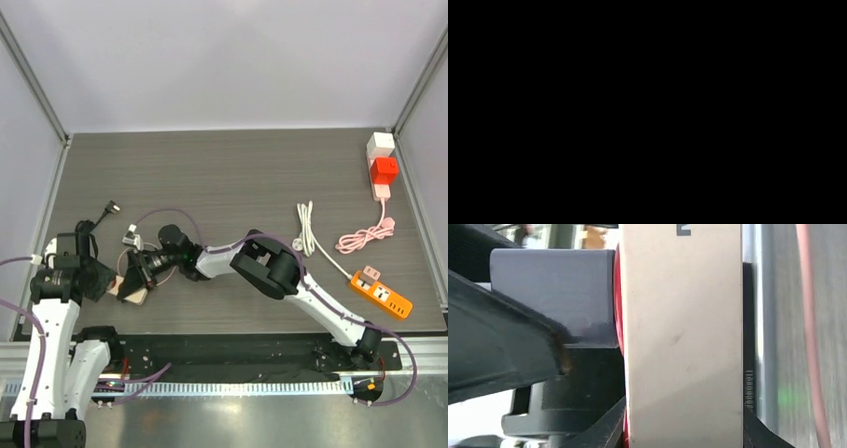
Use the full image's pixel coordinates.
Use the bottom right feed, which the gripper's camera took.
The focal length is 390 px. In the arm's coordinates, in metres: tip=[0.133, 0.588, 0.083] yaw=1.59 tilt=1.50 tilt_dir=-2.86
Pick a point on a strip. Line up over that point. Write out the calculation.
Strip: at (682, 315)
Spot straight below the gripper: (845, 414)
Gap right in the picture ≈ 0.059 m, after correcting for the viewing angle (in raw pixels, the point is left of the landing spot)
Gap up in the picture ≈ 0.002 m
Picture right, in the arm's axes = (cos(yaw), sin(yaw)) = (cos(1.59), sin(1.59)) = (-0.019, 1.000)
Picture up, in the arm's axes = (-sin(yaw), cos(yaw)) = (-1.000, -0.019)
Move = gap right × picture right + gap up × picture up = 0.059 × (-0.019, 1.000) + 0.002 × (-1.000, -0.019) = (-0.003, 0.059) m
New position = tip + move = (0.133, 0.588) + (-0.003, 0.059) = (0.130, 0.647) m
Length of the move = √((-0.003)² + 0.059²) = 0.059 m
Lined up already (within 0.02 m)? 0.059 ≥ 0.02, so no
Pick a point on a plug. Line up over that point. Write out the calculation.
Plug: at (556, 295)
Spot straight below the gripper: (845, 414)
Gap right in the picture ≈ 0.035 m, after correcting for the viewing angle (in raw pixels, the point is left of the landing spot)
Gap up in the picture ≈ 0.017 m
Picture right, in the arm's axes = (cos(yaw), sin(yaw)) = (cos(1.59), sin(1.59)) = (-0.019, 1.000)
Picture up, in the arm's axes = (-sin(yaw), cos(yaw)) = (-1.000, -0.019)
Move = gap right × picture right + gap up × picture up = 0.035 × (-0.019, 1.000) + 0.017 × (-1.000, -0.019) = (-0.018, 0.035) m
New position = tip + move = (0.133, 0.588) + (-0.018, 0.035) = (0.115, 0.623) m
Length of the move = √((-0.018)² + 0.035²) = 0.039 m
Lined up already (within 0.02 m)? 0.039 ≥ 0.02, so no
